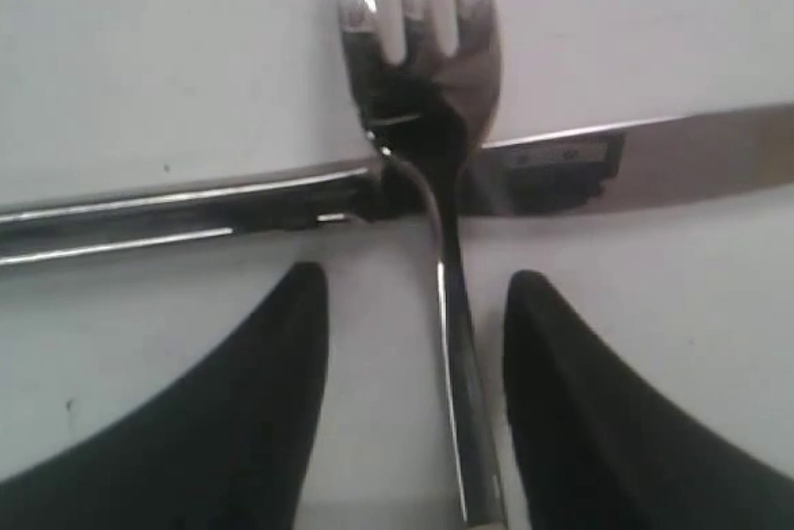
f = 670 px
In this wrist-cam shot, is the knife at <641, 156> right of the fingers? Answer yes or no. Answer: Yes
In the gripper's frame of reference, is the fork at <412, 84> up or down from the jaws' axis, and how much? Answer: 47 mm up
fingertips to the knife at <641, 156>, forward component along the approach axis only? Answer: 9 mm
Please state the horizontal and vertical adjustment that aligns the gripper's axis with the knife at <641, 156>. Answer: 39 mm to the right; 34 mm up
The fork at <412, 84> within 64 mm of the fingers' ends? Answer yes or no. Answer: Yes
